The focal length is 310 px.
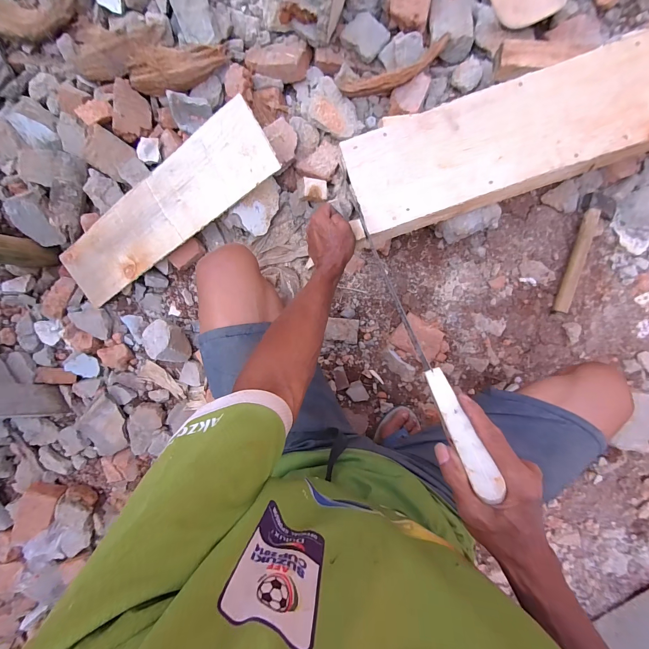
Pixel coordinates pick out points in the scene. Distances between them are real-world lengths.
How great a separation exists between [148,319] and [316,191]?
537 mm

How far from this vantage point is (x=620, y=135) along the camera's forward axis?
1.524ft

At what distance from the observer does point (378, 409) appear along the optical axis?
745mm

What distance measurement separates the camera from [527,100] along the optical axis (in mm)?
476

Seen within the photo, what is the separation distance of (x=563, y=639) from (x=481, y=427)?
174mm

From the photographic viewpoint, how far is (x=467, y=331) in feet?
2.300

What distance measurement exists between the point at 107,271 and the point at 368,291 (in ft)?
2.059

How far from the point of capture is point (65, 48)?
695 mm

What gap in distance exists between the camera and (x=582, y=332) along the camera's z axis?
0.681 meters

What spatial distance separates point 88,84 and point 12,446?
960 millimetres

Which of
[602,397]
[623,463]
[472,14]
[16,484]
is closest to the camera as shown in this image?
[602,397]

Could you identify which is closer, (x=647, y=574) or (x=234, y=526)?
(x=234, y=526)

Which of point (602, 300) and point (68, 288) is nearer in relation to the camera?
point (602, 300)

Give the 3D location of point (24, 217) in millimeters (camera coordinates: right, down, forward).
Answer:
(-705, -251, 735)

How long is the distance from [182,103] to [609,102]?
2.537ft

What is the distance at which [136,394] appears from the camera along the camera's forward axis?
2.748 feet

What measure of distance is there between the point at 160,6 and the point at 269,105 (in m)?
0.318

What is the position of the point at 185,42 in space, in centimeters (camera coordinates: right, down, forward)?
(-30.5, -61.8, 68.6)

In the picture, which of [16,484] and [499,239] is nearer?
[499,239]

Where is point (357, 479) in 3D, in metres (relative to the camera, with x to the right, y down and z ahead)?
(0.042, 0.197, 0.397)

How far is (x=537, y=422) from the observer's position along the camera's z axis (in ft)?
1.531

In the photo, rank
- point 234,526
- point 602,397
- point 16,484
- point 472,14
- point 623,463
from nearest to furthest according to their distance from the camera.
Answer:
point 234,526 < point 602,397 < point 472,14 < point 623,463 < point 16,484

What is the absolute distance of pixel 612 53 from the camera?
1.550ft
